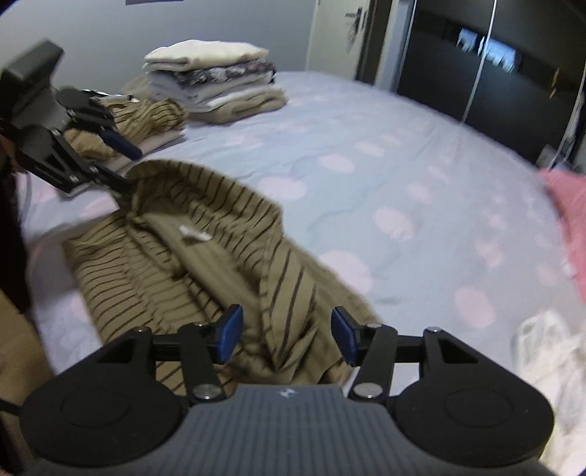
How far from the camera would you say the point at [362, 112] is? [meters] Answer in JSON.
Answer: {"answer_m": 0.78}
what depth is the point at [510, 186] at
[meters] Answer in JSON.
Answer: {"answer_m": 0.60}
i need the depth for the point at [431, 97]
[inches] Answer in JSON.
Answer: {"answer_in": 74}
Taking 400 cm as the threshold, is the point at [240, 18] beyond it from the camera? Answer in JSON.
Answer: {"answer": false}
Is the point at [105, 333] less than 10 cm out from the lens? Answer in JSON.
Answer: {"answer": false}
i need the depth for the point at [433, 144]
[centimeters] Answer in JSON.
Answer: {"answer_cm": 69}
